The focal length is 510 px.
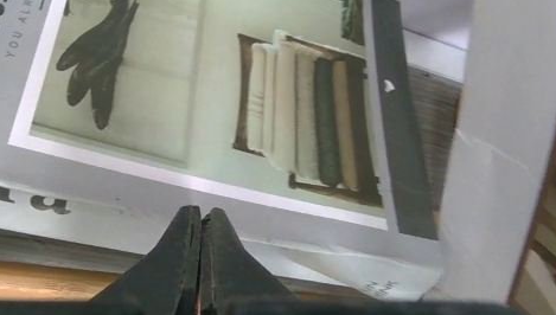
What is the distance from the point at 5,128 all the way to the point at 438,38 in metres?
0.246

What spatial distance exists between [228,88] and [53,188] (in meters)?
0.080

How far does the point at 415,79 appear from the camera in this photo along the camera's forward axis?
31.3 centimetres

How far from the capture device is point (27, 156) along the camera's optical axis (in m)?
0.155

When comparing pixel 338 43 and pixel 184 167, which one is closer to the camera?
pixel 184 167

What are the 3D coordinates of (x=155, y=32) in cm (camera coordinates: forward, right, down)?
(19.8, -4.8, -5.0)

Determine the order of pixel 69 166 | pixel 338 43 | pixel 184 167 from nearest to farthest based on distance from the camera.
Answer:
pixel 69 166 < pixel 184 167 < pixel 338 43

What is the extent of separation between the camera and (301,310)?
3.5 cm

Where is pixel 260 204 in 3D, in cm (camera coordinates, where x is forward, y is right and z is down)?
(19.0, -0.7, 1.7)

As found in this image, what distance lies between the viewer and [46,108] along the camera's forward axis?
16.4 centimetres

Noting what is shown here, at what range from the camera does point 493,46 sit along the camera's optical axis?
6.56 inches

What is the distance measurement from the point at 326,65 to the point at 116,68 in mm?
95

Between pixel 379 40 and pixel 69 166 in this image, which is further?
pixel 379 40

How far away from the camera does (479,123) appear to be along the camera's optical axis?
182 millimetres

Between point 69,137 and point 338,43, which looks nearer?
point 69,137

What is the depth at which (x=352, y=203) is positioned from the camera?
208mm

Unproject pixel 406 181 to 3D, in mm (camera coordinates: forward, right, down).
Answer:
(225, 53, 10)

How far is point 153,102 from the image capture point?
18.6 centimetres

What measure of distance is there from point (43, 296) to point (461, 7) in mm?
247

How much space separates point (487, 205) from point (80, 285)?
0.151 meters

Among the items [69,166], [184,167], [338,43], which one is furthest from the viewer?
[338,43]

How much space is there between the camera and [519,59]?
159 millimetres

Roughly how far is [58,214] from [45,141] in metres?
0.026
